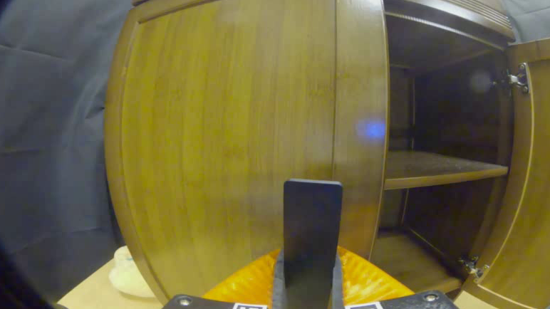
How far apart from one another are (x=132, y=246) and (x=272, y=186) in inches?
6.99

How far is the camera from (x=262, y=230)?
0.456 ft

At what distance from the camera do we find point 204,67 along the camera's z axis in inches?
5.36

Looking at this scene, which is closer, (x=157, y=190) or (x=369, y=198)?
(x=369, y=198)

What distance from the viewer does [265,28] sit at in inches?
4.76

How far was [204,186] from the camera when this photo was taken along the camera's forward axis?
148 millimetres

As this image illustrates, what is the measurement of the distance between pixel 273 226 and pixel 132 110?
14.7 centimetres

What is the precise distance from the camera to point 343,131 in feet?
0.37

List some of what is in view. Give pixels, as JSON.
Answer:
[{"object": "shelf", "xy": [444, 169]}]

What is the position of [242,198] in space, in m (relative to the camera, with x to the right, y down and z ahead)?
(-0.021, 0.031, 0.140)

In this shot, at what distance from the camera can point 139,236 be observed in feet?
0.58

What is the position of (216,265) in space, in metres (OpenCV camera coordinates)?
(-0.048, 0.100, 0.157)

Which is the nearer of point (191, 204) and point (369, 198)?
point (369, 198)

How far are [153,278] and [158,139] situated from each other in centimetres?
17.3

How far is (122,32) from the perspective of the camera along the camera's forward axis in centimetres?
14.9

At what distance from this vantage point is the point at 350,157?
0.11 metres

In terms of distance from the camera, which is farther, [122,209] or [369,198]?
[122,209]
